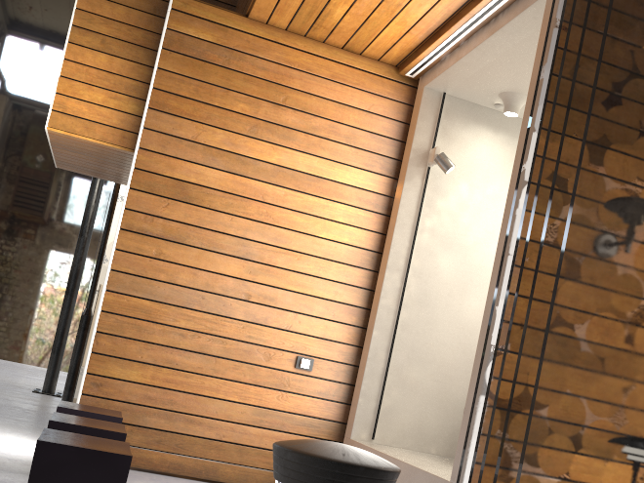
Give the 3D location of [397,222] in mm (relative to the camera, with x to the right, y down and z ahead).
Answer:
(514, -124, 5886)

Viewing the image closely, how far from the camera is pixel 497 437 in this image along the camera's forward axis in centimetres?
146

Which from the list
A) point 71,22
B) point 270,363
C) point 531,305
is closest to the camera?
point 531,305

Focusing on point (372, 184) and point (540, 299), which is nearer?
point (540, 299)

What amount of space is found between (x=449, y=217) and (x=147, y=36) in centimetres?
281

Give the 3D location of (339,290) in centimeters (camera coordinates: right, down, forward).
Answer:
(12, 34, 593)

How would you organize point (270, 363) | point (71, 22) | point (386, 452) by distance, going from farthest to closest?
point (71, 22)
point (270, 363)
point (386, 452)

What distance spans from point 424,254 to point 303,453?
434cm

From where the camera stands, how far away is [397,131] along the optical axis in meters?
6.15

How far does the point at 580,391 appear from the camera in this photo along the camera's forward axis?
4.47 ft

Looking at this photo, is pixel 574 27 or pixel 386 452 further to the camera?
pixel 386 452

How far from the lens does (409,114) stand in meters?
6.18

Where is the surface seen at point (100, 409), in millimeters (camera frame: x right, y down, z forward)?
(-1266, 963, 4966)

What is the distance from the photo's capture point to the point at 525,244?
1.52 meters

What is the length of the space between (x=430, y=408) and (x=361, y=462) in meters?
4.28

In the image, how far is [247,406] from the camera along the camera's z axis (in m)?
5.69

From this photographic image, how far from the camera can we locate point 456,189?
602 centimetres

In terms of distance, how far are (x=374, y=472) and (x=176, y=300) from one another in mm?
4148

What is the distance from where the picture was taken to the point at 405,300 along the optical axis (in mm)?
5846

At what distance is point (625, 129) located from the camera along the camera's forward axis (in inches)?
56.3

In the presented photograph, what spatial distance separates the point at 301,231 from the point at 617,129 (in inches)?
178

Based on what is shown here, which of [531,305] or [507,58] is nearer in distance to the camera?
[531,305]

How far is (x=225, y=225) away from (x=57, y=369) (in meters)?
5.18
